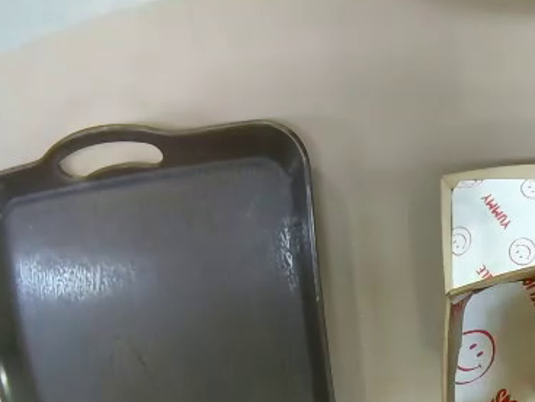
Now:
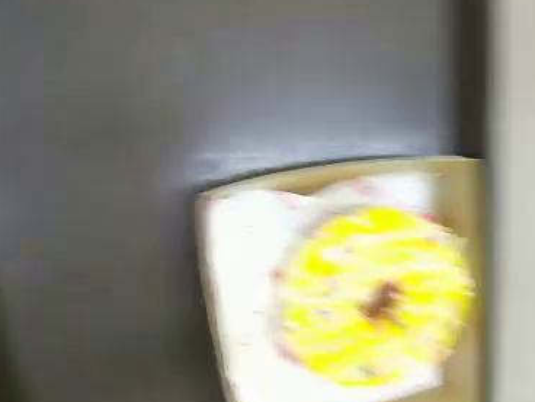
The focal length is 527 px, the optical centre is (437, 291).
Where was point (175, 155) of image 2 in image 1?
out of view
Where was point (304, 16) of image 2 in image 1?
[195, 327]
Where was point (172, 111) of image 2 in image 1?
[127, 385]
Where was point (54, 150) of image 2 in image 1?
[70, 394]
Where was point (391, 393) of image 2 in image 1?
out of view
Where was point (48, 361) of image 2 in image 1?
out of view
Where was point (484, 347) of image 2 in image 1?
out of view
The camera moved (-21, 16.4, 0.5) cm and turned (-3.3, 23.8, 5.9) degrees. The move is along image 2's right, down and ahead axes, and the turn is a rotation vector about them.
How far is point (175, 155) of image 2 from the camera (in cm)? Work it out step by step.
Match in image 1: out of view, so can't triangulate
Estimated depth ≈ 22.0 cm
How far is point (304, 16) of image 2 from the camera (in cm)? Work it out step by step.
Match in image 1: (195, 327)
Lens distortion: too large to triangulate
Estimated depth ≈ 22.9 cm
